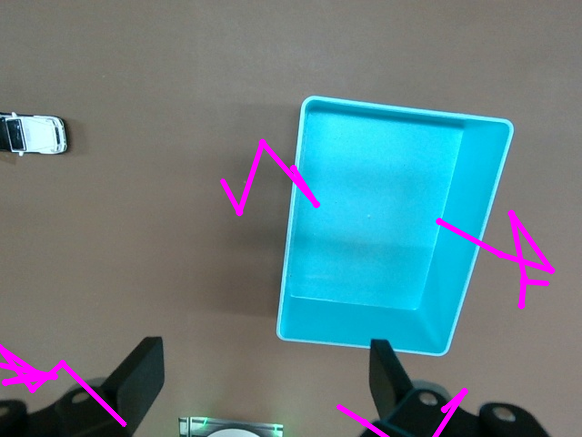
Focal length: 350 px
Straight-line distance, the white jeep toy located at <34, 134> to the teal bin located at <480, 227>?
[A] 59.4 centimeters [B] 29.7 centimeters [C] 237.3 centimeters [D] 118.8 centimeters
[A]
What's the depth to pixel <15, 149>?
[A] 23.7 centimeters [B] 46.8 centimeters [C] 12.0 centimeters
[B]
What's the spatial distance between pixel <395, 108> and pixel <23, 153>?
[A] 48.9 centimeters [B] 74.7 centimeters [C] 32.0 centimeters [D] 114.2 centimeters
[A]
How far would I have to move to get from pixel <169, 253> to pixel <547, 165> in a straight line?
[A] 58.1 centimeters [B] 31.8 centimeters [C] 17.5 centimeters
[A]
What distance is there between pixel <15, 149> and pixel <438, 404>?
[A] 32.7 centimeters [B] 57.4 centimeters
[B]
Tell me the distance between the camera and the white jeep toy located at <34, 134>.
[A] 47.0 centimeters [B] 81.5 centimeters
[A]
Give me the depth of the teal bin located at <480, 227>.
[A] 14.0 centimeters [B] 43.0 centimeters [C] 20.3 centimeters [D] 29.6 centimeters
[B]
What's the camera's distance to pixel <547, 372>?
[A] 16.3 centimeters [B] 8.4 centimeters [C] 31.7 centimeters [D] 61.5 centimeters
[D]
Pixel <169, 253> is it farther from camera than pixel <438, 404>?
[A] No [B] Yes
[B]
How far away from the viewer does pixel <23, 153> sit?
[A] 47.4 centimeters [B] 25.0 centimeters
[A]
